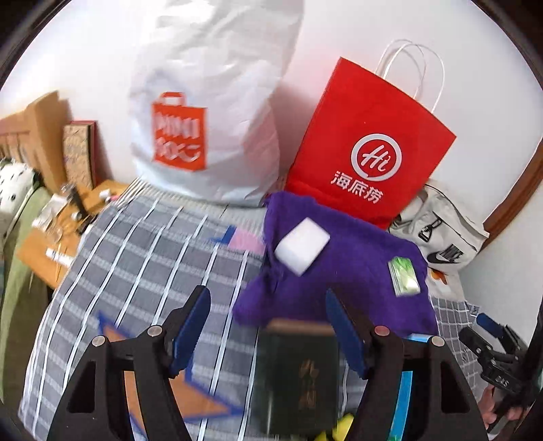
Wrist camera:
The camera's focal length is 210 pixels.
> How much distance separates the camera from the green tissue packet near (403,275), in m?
0.325m
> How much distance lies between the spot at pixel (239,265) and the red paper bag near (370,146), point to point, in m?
0.260m
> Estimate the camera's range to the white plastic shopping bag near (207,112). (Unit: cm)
18.4cm
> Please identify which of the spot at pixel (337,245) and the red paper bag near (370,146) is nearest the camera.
The red paper bag near (370,146)
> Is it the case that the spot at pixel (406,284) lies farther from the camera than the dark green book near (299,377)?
Yes
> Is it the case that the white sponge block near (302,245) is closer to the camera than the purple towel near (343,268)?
Yes
